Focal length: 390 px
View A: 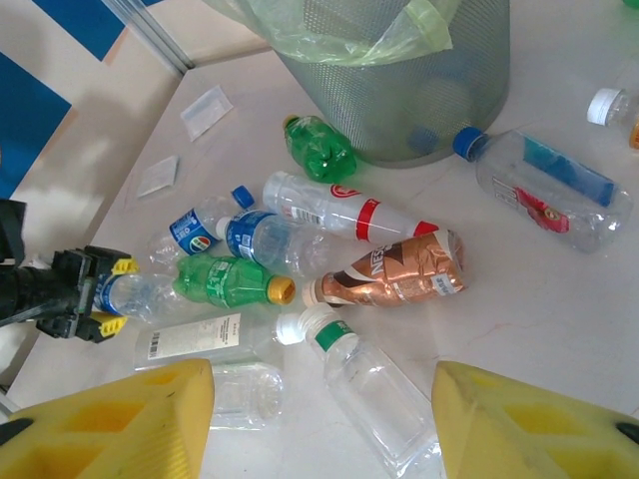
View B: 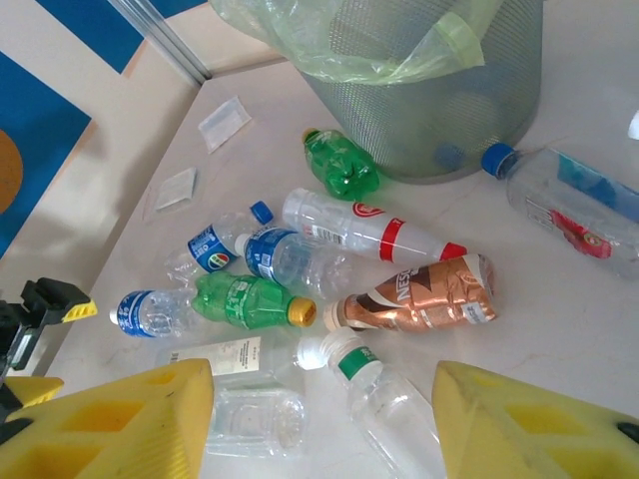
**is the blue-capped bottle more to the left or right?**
Left.

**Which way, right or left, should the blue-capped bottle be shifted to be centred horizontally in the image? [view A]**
Left.

